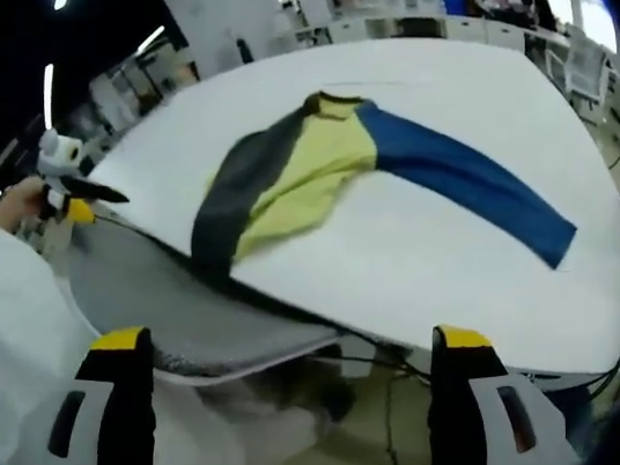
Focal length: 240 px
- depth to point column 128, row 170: 76 cm.
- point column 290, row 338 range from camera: 19 cm.
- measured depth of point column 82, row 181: 28 cm.
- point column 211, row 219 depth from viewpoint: 35 cm.
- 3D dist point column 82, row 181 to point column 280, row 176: 36 cm.
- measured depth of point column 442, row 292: 22 cm.
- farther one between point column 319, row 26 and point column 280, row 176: Point column 319, row 26.
